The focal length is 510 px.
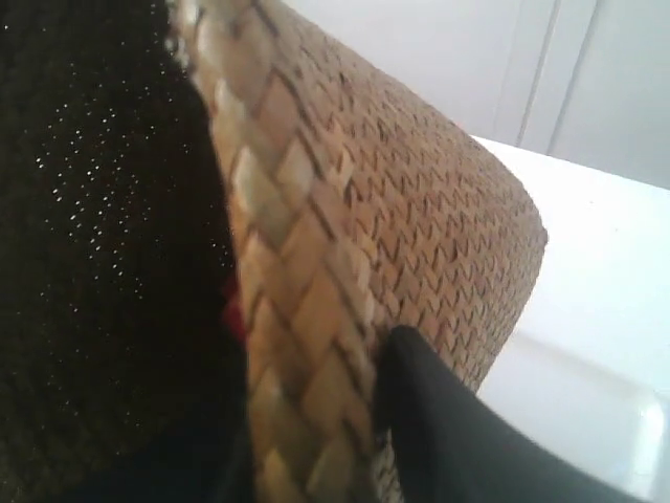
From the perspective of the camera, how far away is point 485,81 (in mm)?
611

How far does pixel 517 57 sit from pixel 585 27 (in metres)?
0.074

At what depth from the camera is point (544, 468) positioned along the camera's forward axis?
0.224 ft

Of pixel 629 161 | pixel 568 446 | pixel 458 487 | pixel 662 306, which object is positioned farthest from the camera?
pixel 629 161

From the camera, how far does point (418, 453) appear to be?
7.7 centimetres

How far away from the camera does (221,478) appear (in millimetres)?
62

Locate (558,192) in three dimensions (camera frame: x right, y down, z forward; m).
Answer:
(0.261, -0.045, 0.602)

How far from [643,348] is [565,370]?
7.6 centimetres

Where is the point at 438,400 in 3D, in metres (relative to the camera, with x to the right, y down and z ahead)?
(0.017, 0.028, 0.085)

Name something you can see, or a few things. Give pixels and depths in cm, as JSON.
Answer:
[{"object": "tray", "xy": [619, 429], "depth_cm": 42.0}]

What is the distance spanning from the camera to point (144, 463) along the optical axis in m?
0.065

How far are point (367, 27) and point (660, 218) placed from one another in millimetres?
402

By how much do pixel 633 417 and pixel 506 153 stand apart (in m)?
0.337

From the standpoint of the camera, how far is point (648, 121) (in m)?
0.546

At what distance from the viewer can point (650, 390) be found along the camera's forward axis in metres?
0.439

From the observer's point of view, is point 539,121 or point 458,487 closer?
point 458,487

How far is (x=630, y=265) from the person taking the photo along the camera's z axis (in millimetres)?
527

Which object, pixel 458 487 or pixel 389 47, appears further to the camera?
pixel 389 47
